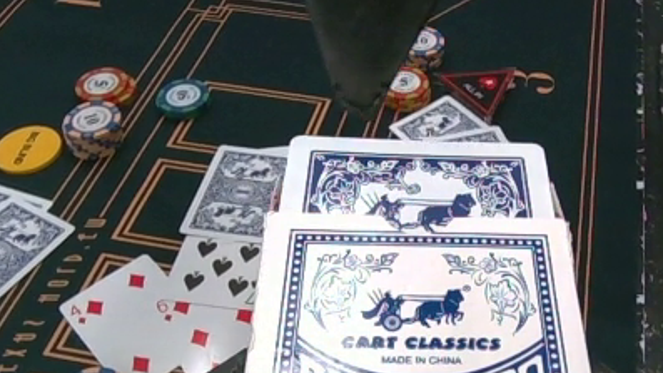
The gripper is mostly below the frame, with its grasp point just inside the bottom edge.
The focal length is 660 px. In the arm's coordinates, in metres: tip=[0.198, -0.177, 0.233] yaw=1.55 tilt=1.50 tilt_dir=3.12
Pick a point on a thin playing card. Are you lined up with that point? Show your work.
Thin playing card: at (12, 240)
Spot straight below the gripper: (420, 366)
Error right in the image ≈ -0.275 m
Error up in the image ≈ 0.209 m
Image right, in the arm's axes = (cos(yaw), sin(yaw)) = (cos(1.55), sin(1.55)) = (0.021, 1.000)
Image up, in the arm's axes = (-sin(yaw), cos(yaw)) = (-1.000, 0.021)
Move = error right × image right + error up × image up = -0.275 × (0.021, 1.000) + 0.209 × (-1.000, 0.021) = (-0.215, -0.271) m
New position = tip + move = (0.198, -0.177) + (-0.215, -0.271) = (-0.017, -0.448) m
Length of the move = √((-0.215)² + (-0.271)²) = 0.346 m
Lined up (within 0.02 m)? 0.346 ≥ 0.02, so no
